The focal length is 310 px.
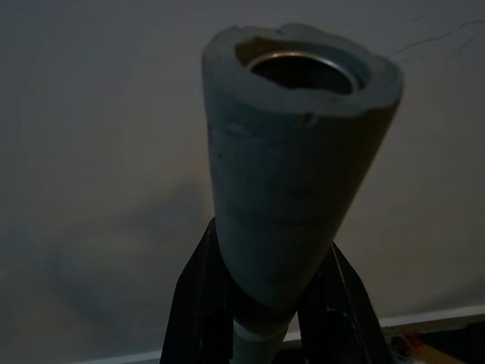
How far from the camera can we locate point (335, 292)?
0.066 meters

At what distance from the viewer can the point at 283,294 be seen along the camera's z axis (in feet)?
0.232

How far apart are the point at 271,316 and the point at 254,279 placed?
0.018 metres

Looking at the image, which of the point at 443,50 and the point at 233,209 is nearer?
the point at 233,209

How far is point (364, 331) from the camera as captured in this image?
0.204ft

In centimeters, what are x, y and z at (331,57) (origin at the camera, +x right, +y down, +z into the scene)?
(1.8, -2.6, 6.4)

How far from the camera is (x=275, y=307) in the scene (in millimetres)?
74

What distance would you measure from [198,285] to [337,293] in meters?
0.030

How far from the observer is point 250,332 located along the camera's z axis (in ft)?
0.279

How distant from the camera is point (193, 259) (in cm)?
7.2

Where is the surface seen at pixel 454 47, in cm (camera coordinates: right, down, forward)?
(15.1, -9.7, 22.2)

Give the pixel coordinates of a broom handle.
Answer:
(292, 174)

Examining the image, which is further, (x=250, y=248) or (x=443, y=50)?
(x=443, y=50)

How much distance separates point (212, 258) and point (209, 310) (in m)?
0.011

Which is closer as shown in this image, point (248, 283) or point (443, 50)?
point (248, 283)

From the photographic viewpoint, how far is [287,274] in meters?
0.065

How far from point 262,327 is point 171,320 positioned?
29 mm

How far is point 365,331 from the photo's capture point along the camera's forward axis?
0.062 m
